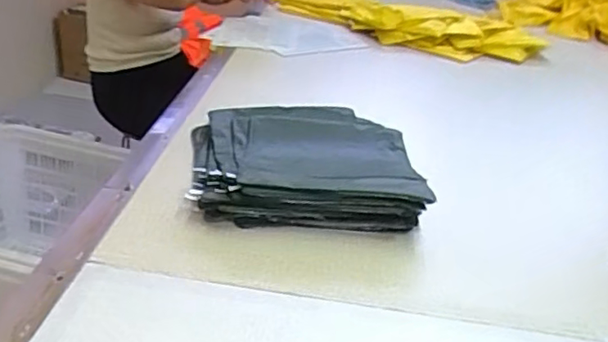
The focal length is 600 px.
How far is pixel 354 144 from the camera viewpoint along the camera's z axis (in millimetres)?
1014

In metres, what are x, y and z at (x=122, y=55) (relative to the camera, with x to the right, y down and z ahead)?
(-0.535, -0.341, 1.776)

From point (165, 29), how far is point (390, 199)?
118.4cm

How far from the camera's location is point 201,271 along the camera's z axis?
709 millimetres

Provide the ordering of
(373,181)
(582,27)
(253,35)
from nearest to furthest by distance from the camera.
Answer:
(373,181)
(253,35)
(582,27)

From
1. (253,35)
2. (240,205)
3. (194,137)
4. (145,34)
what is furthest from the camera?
(145,34)

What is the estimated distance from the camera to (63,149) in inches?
70.88

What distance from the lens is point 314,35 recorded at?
1674 mm

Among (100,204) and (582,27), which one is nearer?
(100,204)

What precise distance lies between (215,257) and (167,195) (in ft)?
0.510

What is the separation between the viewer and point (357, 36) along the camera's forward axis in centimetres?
171.8

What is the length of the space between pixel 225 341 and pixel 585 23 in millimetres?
1987

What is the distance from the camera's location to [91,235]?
2.457 ft

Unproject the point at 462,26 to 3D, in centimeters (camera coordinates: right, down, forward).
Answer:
(46.4, -42.2, 176.1)

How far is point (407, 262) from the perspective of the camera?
2.529 ft

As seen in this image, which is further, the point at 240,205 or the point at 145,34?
the point at 145,34

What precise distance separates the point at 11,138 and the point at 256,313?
1.460m

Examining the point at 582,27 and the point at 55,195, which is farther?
the point at 582,27

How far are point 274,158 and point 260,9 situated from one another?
1.024 metres

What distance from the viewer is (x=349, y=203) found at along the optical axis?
0.806 meters

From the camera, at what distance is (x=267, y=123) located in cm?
105.4

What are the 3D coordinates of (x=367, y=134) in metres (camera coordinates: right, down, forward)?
(0.110, -0.064, 1.052)

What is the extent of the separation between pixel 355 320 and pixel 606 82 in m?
1.315
